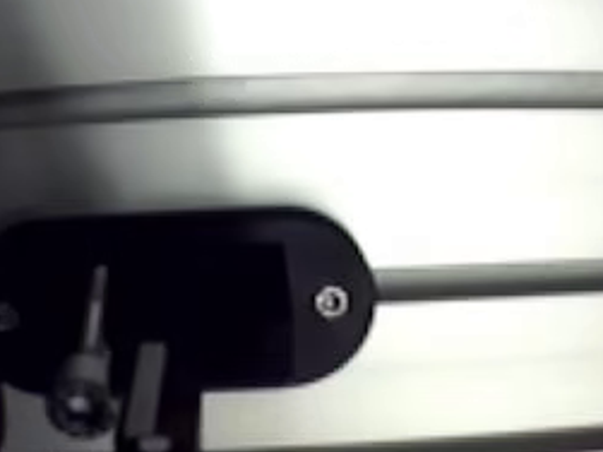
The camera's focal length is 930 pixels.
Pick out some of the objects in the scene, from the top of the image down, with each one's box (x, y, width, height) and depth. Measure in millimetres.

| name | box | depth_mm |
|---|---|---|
| metal bolt | [48, 267, 70, 171] | 184 |
| metal bolt | [315, 284, 36, 36] | 223 |

